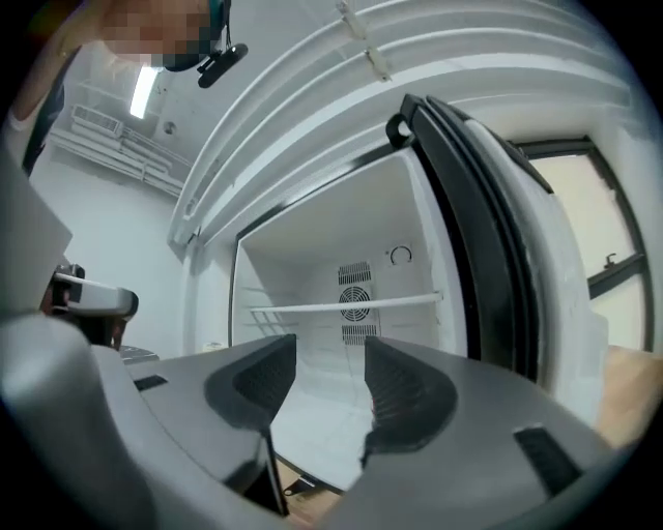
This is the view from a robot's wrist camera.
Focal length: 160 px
### i need the depth for the surface at [262, 285]
(a) 0.756 m (b) 1.580 m (c) 0.361 m (d) 3.305 m
c

### Tell me the distance from the viewpoint to the surface at [329, 195].
(a) 0.108 m (b) 0.211 m
b

### What's the camera depth reading for the surface at [444, 281]?
(a) 0.021 m (b) 0.116 m (c) 0.066 m (d) 0.037 m
b

### For the surface at [284, 278] and the surface at [472, 242], which is farther from the camera?
(a) the surface at [284, 278] (b) the surface at [472, 242]
a

